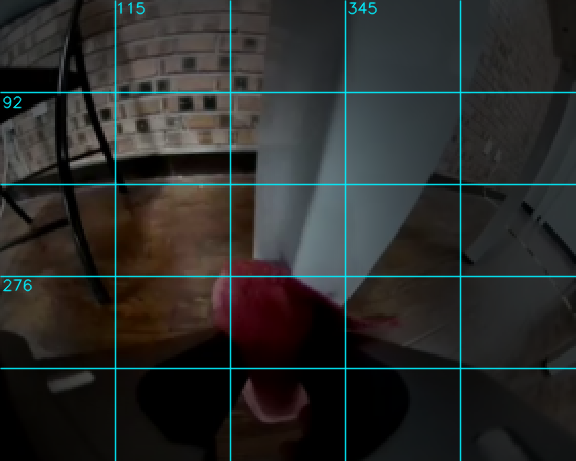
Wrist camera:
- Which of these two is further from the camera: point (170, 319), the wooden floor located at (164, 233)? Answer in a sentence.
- It's the wooden floor located at (164, 233).
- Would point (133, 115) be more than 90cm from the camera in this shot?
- No
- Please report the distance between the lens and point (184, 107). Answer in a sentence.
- The camera is 49.6cm from point (184, 107).
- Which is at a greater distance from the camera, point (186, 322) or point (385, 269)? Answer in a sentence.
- Point (385, 269) sits farther back.
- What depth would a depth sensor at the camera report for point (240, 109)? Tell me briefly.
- 55.1cm.
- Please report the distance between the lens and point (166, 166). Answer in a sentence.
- I'd say 59.7cm.
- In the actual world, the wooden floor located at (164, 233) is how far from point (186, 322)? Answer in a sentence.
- It comes to 24.8cm.
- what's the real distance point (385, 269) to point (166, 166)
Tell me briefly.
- Just about 80.1cm.
